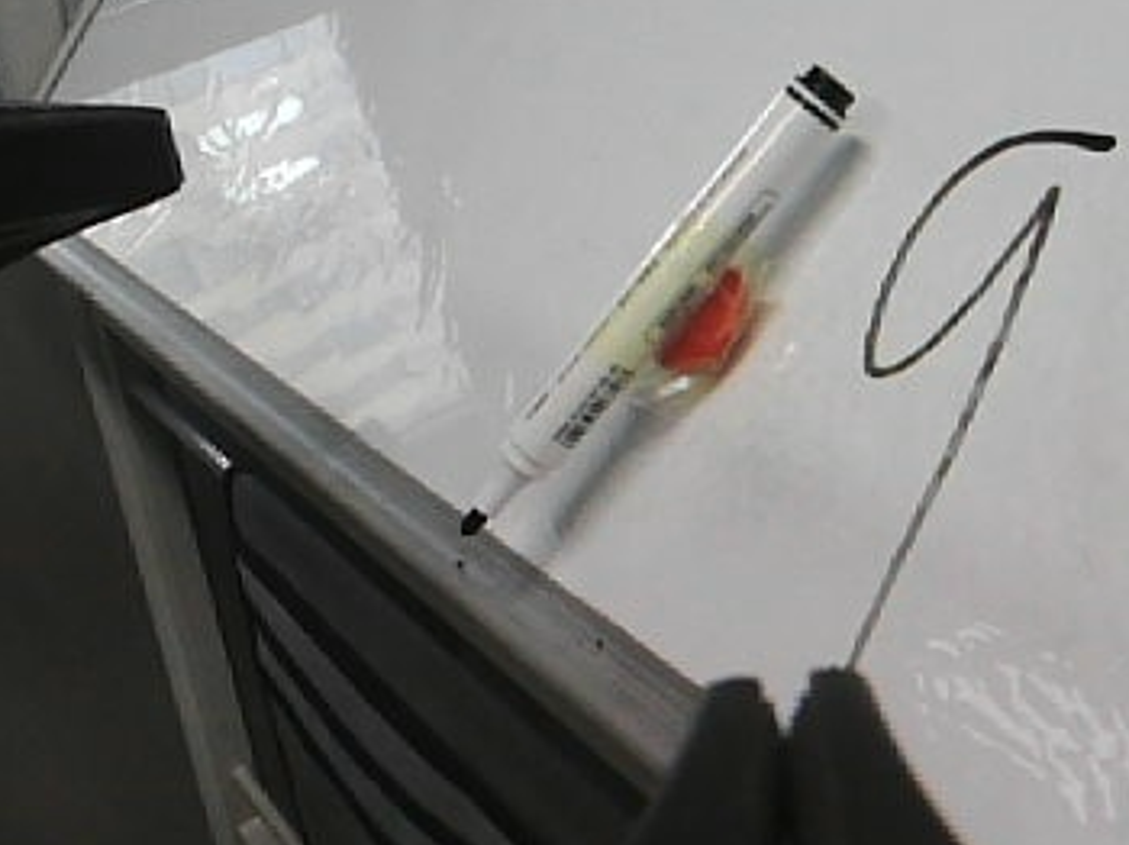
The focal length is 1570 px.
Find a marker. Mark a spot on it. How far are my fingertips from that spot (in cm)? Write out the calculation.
Where the fingertips would meet: at (789, 788), depth ≈ 11.7 cm
Marker: at (791, 137), depth ≈ 36.3 cm
Forward = object depth - fingertip depth = 36.3 - 11.7 = 24.6 cm
Right of the fingertips ≈ 0.2 cm
Down from the fingertips ≈ -8.3 cm
Straight-line distance = √(forward² + right² + down²) = √(24.6² + 0.2² + (-8.3)²) = 26.0 cm
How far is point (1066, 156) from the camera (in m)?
0.324
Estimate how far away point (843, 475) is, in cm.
33.0
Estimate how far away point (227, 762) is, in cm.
99.7
